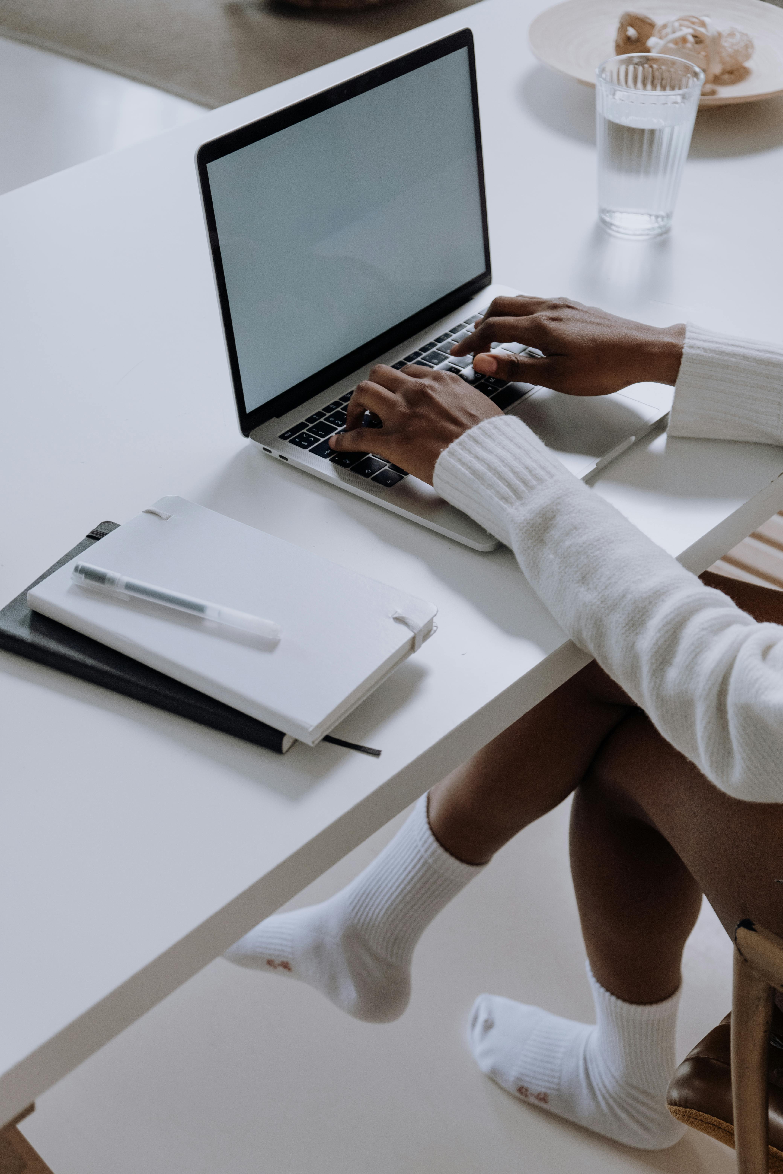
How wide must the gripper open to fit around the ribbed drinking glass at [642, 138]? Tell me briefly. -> 7.3 cm
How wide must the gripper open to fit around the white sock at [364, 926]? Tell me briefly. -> 10.0 cm
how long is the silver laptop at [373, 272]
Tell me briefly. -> Approximately 32.7 cm.
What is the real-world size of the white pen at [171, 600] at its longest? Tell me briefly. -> Looks like 12.5 cm.
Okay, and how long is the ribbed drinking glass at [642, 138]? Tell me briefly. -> I'd guess 14.6 cm.
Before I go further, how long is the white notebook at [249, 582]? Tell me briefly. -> Best guess, 20.2 cm.
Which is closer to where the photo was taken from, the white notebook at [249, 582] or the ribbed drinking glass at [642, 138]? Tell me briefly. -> Pretty sure it's the white notebook.
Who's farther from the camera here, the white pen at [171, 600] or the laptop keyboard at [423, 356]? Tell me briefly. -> The farther one is the laptop keyboard.
